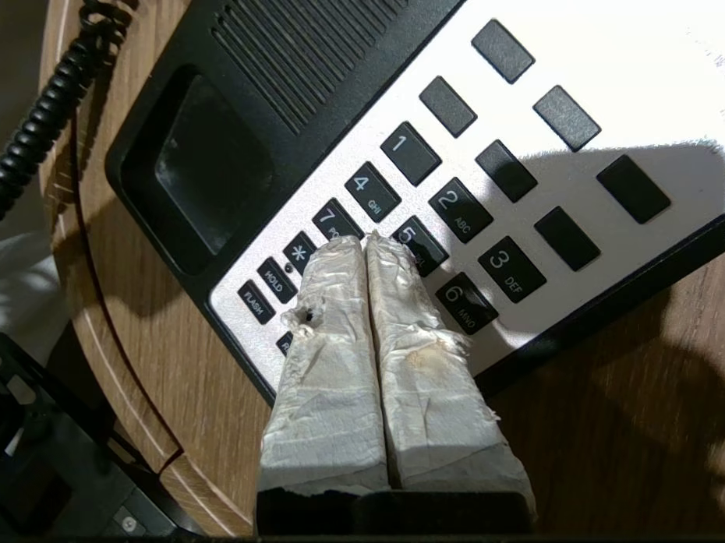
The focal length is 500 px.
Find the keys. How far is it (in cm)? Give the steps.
Pixel: (442, 203)
Edges: (442, 189), (480, 232)
Apparent size = √((480 − 442)² + (232 − 189)²) = 57 px
Physical size ≈ 1.5 cm
Distance from the camera = focal length × physical size ÷ apparent size = 500 × 1.5 ÷ 57 = 13.2 cm
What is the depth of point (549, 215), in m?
0.12
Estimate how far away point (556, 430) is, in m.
0.17
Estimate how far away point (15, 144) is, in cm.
22.5
